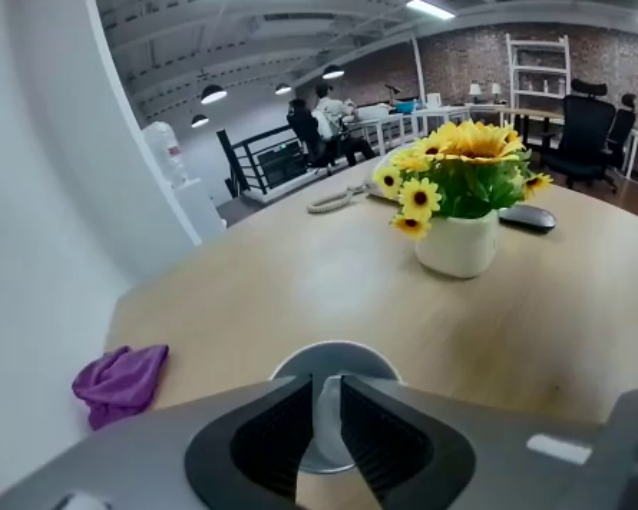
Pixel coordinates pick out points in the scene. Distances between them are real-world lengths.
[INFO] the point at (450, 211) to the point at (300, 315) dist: 0.214 m
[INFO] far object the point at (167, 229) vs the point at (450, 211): the point at (167, 229)
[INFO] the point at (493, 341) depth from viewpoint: 0.162 m
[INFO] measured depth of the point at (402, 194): 0.193 m
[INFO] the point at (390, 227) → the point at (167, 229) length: 0.806 m
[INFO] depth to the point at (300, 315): 0.260 m
